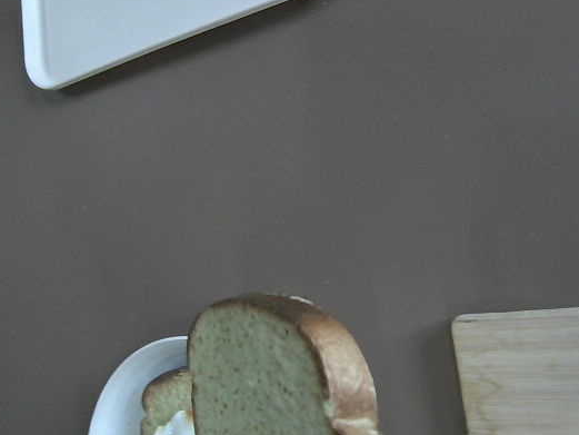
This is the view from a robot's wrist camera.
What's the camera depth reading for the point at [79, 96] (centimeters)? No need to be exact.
The depth is 44 cm.
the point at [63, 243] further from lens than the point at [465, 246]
Yes.
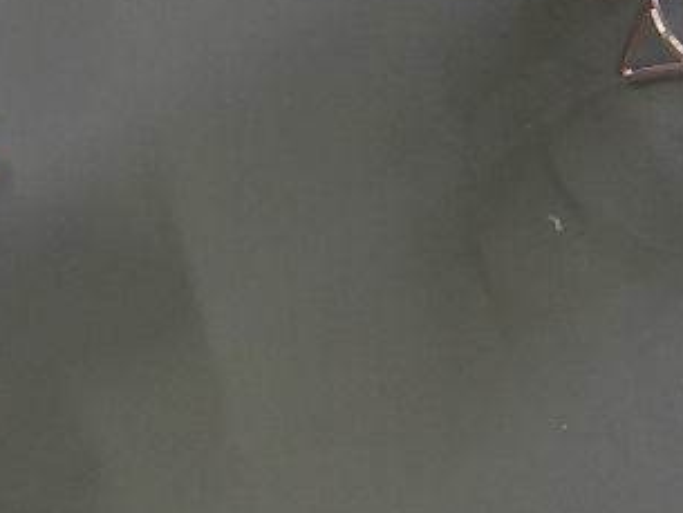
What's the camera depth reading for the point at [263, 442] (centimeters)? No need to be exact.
The depth is 40 cm.
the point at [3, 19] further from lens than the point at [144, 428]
Yes.
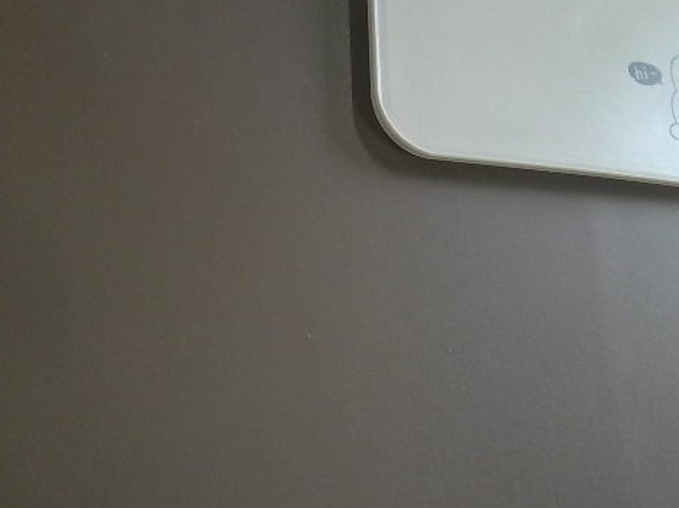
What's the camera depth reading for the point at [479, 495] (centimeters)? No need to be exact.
The depth is 34 cm.
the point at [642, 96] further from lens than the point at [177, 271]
Yes.
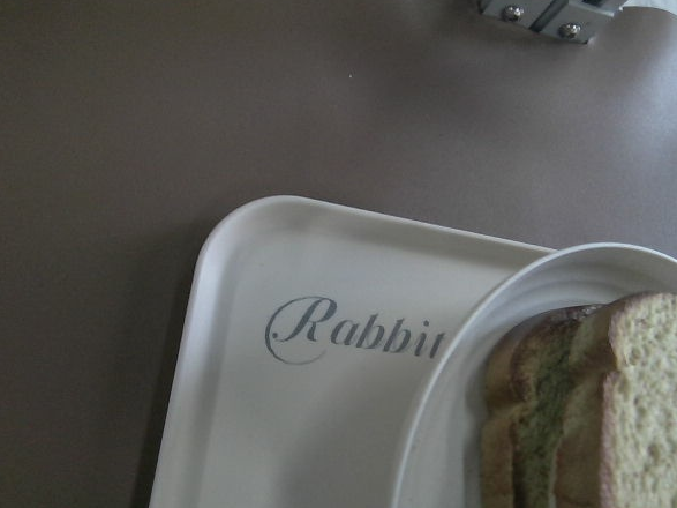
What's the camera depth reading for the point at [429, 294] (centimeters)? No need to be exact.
The depth is 23 cm.
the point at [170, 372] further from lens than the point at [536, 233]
No.
